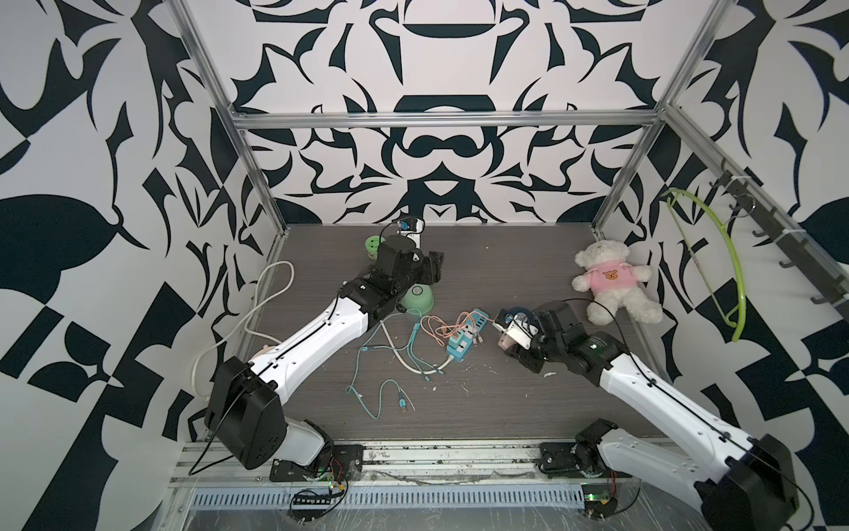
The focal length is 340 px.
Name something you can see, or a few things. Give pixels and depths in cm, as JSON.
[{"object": "teal charging cable", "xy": [400, 330], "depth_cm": 94.7}]
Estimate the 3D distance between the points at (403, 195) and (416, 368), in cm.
58.9
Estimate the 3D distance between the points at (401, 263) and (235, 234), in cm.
66.6
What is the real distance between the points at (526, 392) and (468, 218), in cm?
64.4
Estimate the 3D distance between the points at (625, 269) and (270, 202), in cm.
115.2
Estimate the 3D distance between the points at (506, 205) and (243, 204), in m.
0.866
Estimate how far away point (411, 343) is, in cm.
92.4
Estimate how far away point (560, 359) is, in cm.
64.5
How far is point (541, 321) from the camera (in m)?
0.650
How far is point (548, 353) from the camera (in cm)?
66.6
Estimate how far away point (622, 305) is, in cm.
95.9
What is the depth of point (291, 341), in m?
0.477
